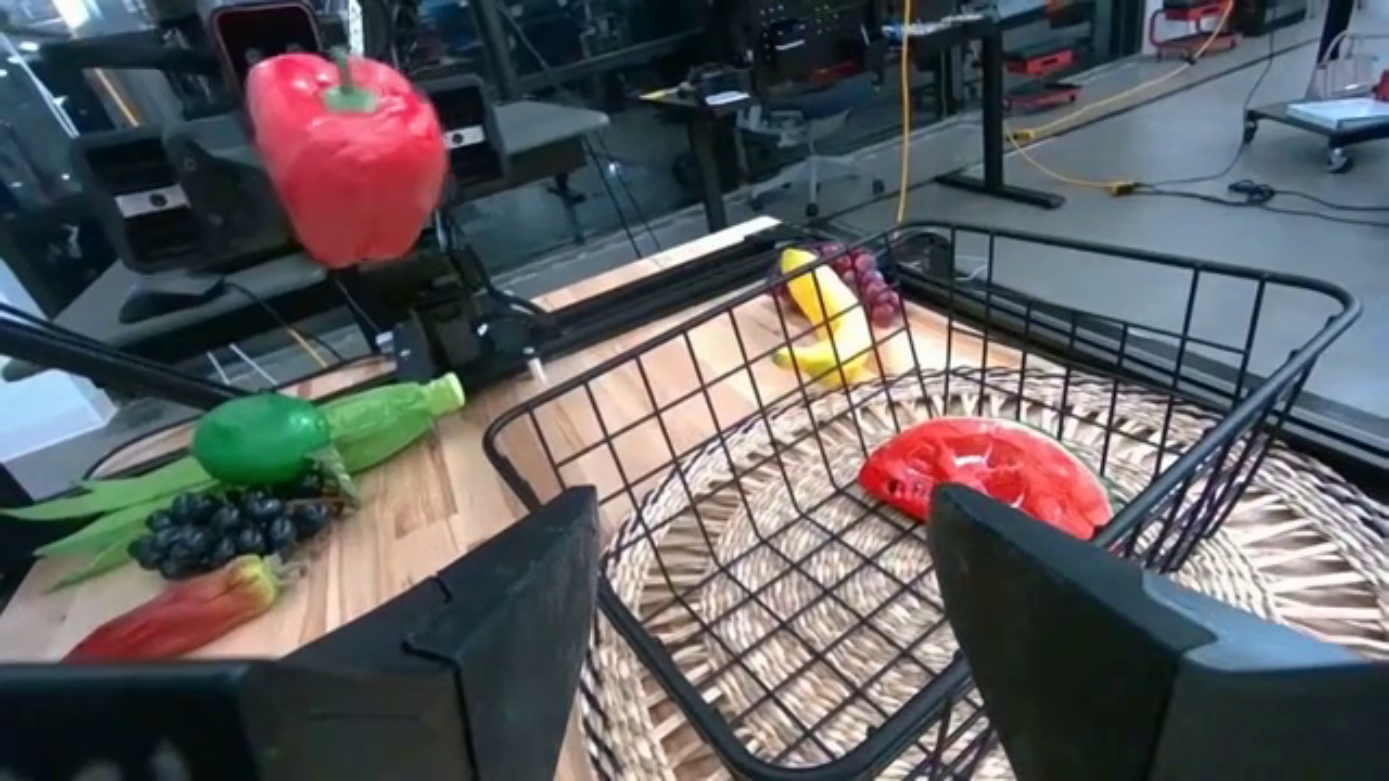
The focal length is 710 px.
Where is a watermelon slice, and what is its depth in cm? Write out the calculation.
Pixel: (990, 454)
Endpoints: (869, 459), (1106, 487)
Apparent span = √((1106 − 869)² + (487 − 459)²) = 239 px
Actual span ≈ 11.8 cm
Distance = focal length × actual span / apparent span = 710 × 11.8 / 239 = 35.1 cm
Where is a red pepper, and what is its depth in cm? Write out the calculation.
Pixel: (350, 137)
Endpoints: (270, 172), (441, 132)
Apparent span = √((441 − 270)² + (172 − 132)²) = 176 px
Actual span ≈ 6.4 cm
Distance = focal length × actual span / apparent span = 710 × 6.4 / 176 = 25.8 cm
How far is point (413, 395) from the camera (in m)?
0.56
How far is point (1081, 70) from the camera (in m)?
4.23
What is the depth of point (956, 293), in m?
0.57
